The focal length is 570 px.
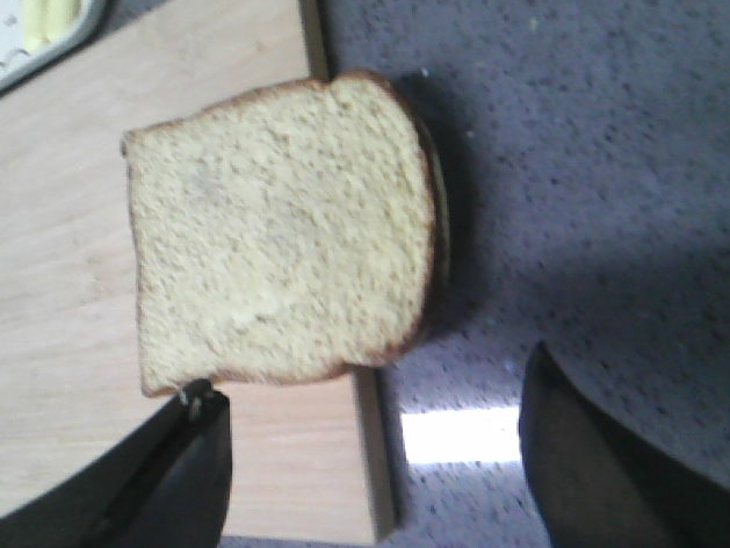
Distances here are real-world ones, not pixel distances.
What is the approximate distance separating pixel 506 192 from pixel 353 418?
4.00 inches

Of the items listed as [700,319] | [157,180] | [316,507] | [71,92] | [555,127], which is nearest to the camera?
[700,319]

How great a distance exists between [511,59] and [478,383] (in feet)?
0.392

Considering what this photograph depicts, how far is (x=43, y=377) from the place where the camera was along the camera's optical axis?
308 mm

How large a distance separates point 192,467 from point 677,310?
15.4cm

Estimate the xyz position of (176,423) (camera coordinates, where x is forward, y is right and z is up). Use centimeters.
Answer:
(9.4, -3.1, -2.4)

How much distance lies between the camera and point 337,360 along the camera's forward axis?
7.92 inches

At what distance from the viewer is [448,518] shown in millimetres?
214

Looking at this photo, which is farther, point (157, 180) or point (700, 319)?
point (157, 180)

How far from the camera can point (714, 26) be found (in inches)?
7.10

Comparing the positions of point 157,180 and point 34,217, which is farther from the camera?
point 34,217

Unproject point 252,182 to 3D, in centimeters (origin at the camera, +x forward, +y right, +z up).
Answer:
(22.3, -4.4, 3.6)

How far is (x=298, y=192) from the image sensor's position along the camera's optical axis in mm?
212

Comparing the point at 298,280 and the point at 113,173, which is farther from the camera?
the point at 113,173

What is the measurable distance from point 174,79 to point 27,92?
0.385 feet

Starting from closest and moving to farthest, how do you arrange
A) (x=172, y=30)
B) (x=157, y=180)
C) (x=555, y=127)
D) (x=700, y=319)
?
(x=700, y=319) → (x=555, y=127) → (x=157, y=180) → (x=172, y=30)

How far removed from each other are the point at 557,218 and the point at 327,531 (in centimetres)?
14.4

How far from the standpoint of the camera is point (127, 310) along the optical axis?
28.0cm

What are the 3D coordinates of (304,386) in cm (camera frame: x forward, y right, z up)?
(22.9, -2.4, -4.5)

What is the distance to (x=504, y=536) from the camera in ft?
0.669

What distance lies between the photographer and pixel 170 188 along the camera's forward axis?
24.5cm

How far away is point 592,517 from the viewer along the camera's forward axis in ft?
0.276

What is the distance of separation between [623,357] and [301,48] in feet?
0.558
